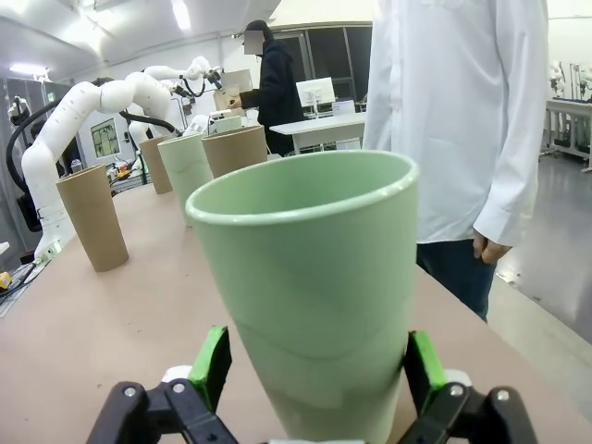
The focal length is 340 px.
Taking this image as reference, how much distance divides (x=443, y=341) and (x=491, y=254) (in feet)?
1.25

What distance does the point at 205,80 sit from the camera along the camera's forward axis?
7.303 ft

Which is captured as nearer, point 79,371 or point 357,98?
point 79,371

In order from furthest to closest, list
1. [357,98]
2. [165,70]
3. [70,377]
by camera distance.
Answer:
[357,98] → [165,70] → [70,377]

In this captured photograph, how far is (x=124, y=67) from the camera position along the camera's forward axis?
17.150ft

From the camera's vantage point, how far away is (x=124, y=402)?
0.08m

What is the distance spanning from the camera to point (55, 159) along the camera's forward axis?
82.3 centimetres

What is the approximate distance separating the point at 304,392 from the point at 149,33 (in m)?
5.75

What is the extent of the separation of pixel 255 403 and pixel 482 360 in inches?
6.66

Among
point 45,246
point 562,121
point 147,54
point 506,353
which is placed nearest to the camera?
point 506,353

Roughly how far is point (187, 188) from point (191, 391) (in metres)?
0.51

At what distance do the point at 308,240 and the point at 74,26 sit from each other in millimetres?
4645

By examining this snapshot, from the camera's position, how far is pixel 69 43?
339.0cm

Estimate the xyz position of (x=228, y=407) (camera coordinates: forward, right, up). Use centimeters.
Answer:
(21.4, -4.9, -12.6)

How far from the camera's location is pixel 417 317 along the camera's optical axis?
269 millimetres

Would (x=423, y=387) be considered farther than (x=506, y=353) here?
No

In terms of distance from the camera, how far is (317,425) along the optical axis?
0.12 metres

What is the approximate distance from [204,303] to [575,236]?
101.40 inches

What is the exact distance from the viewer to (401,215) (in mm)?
81

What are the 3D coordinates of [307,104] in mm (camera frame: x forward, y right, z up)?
(5103, 184, 2090)

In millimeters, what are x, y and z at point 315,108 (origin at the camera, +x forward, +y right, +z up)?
(5129, 320, 2019)

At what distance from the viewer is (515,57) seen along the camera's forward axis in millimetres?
397

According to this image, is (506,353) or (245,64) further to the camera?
(245,64)
